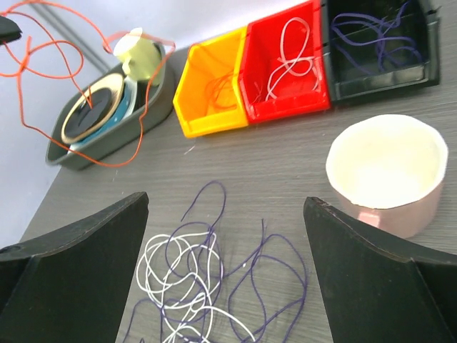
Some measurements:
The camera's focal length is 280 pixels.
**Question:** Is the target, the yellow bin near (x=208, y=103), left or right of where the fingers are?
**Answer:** Left

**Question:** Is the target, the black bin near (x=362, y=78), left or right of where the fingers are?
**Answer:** Right

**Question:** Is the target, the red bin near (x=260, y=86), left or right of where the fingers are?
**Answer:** Right

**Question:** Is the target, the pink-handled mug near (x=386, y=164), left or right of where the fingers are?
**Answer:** Right

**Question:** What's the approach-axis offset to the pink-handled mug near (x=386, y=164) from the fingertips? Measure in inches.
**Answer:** 3.3 inches

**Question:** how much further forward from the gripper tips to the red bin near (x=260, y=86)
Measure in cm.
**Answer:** 32.7 centimeters

